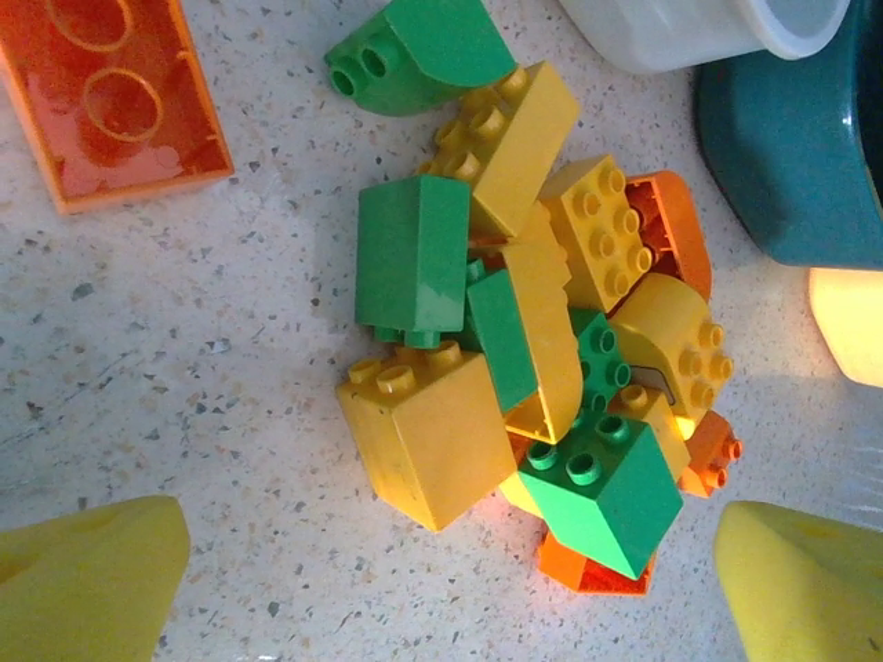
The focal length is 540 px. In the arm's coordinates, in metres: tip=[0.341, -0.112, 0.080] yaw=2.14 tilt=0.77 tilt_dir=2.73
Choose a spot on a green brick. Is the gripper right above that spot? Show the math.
Green brick: pixel (422, 48)
Spot straight below the gripper: (292, 440)
Offset right in the picture ≈ 0.020 m
Offset up in the picture ≈ 0.098 m
Picture right, in the arm's axes = (cos(yaw), sin(yaw)) = (cos(2.14), sin(2.14)) = (-0.539, 0.842)
Picture up, in the arm's axes = (-sin(yaw), cos(yaw)) = (-0.842, -0.539)
Move = offset right × picture right + offset up × picture up = 0.020 × (-0.539, 0.842) + 0.098 × (-0.842, -0.539) = (-0.093, -0.036) m
New position = tip + move = (0.341, -0.112) + (-0.093, -0.036) = (0.248, -0.148) m
Distance to move = √((-0.093)² + (-0.036)²) = 0.100 m
Lined up (within 0.02 m)? 0.100 ≥ 0.02, so no
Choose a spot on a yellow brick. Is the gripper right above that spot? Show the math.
Yellow brick: pixel (428, 442)
Spot straight below the gripper: (292, 440)
Offset right in the picture ≈ 0.023 m
Offset up in the picture ≈ 0.003 m
Picture right, in the arm's axes = (cos(yaw), sin(yaw)) = (cos(2.14), sin(2.14)) = (-0.539, 0.842)
Picture up, in the arm's axes = (-sin(yaw), cos(yaw)) = (-0.842, -0.539)
Move = offset right × picture right + offset up × picture up = 0.023 × (-0.539, 0.842) + 0.003 × (-0.842, -0.539) = (-0.015, 0.018) m
New position = tip + move = (0.341, -0.112) + (-0.015, 0.018) = (0.326, -0.094) m
Distance to move = √((-0.015)² + 0.018²) = 0.023 m
Lined up (within 0.02 m)? 0.023 ≥ 0.02, so no
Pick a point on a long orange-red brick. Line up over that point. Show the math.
Long orange-red brick: pixel (111, 91)
Spot straight below the gripper: (292, 440)
Offset right in the picture ≈ -0.042 m
Offset up in the picture ≈ 0.079 m
Picture right, in the arm's axes = (cos(yaw), sin(yaw)) = (cos(2.14), sin(2.14)) = (-0.539, 0.842)
Picture up, in the arm's axes = (-sin(yaw), cos(yaw)) = (-0.842, -0.539)
Move = offset right × picture right + offset up × picture up = -0.042 × (-0.539, 0.842) + 0.079 × (-0.842, -0.539) = (-0.044, -0.078) m
New position = tip + move = (0.341, -0.112) + (-0.044, -0.078) = (0.297, -0.190) m
Distance to move = √((-0.044)² + (-0.078)²) = 0.090 m
Already lined up (within 0.02 m)? 0.090 ≥ 0.02, so no
